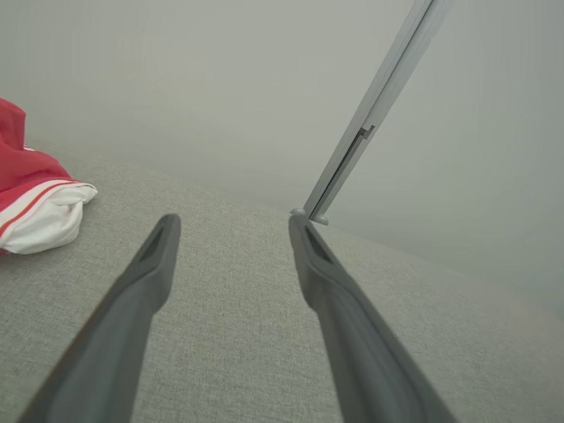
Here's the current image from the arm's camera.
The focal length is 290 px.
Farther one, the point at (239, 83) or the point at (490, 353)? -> The point at (239, 83).
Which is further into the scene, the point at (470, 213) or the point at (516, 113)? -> The point at (470, 213).
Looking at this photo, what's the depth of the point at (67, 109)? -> 62.3 cm.
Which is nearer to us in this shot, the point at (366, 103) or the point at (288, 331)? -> The point at (288, 331).
